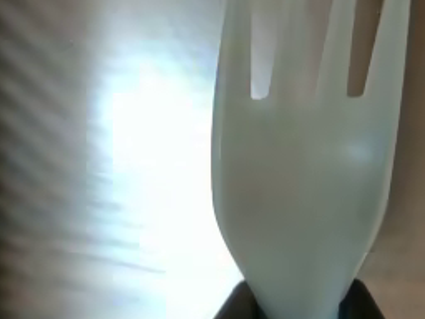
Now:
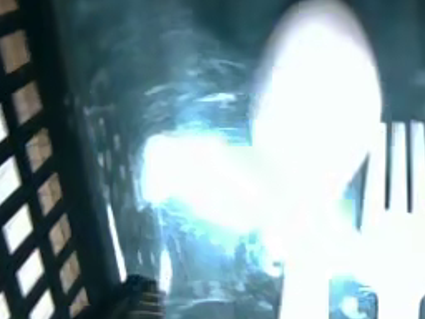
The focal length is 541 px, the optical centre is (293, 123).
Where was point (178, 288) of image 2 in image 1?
out of view
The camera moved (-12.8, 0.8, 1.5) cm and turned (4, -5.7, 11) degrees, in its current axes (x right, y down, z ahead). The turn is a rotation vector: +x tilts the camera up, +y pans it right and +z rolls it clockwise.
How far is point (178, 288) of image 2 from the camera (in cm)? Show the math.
In image 1: out of view, so can't triangulate
Depth by eye ≈ 17.3 cm
